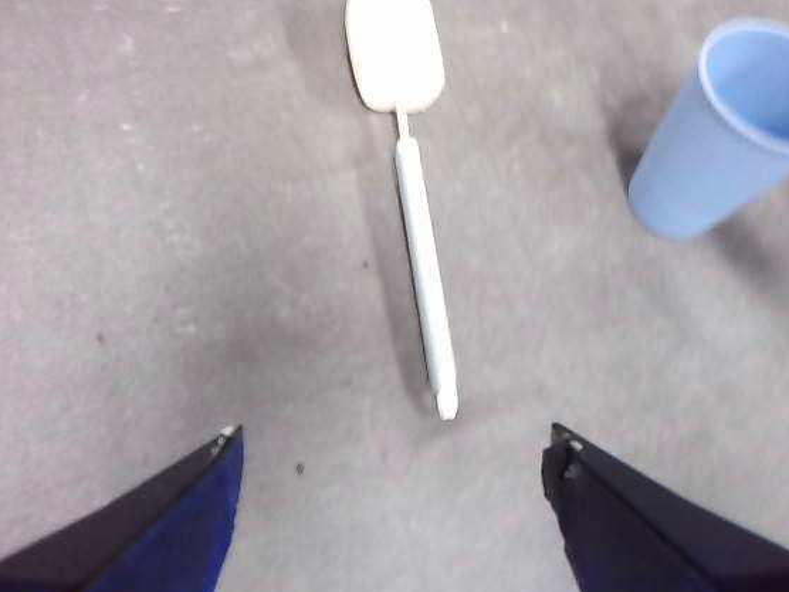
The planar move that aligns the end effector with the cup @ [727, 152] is 167 mm to the right and 35 mm up.
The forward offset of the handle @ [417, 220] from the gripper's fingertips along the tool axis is 244 mm.
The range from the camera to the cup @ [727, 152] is 327 mm.
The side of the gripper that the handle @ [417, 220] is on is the right.
